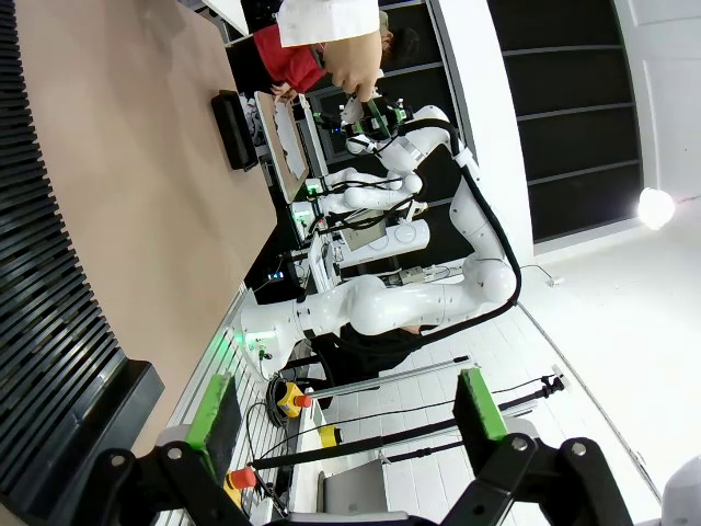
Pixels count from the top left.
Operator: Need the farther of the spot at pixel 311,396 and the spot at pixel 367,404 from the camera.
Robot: The spot at pixel 367,404
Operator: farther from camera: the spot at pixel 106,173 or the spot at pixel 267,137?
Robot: The spot at pixel 267,137
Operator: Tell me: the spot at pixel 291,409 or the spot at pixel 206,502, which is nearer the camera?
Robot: The spot at pixel 206,502
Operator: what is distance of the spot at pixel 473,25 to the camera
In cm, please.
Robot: Approx. 396.9 centimetres
